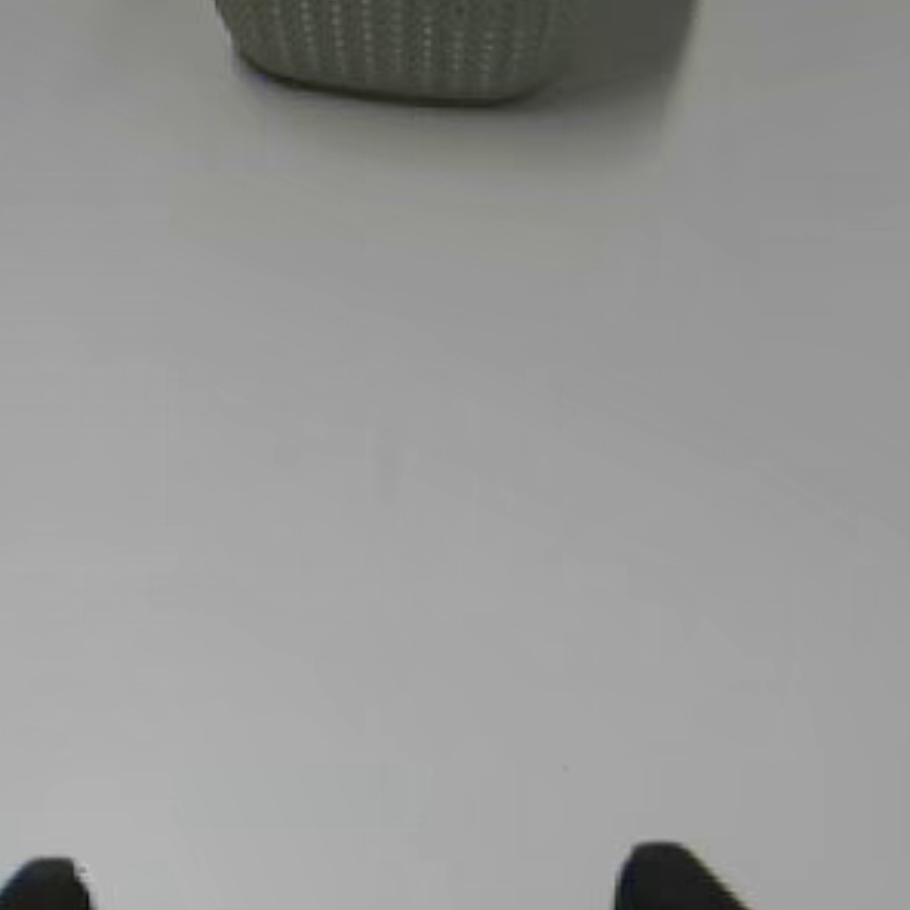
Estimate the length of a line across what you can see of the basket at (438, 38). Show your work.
Physical size ≈ 11.3 cm
Edges: (235, 39), (573, 39)
Size in pixels = 573 − 235 = 338 px
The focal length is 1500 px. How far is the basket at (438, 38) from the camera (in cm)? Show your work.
Depth = focal length × physical size ÷ size in pixels = 1500 × 11.3 ÷ 338 = 50.1 cm
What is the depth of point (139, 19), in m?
0.54
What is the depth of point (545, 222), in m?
0.49
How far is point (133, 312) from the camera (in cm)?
46.7
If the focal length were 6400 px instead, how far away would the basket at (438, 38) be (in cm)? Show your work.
Depth = focal length × physical size ÷ size in pixels = 6400 × 11.3 ÷ 338 = 214.0 cm
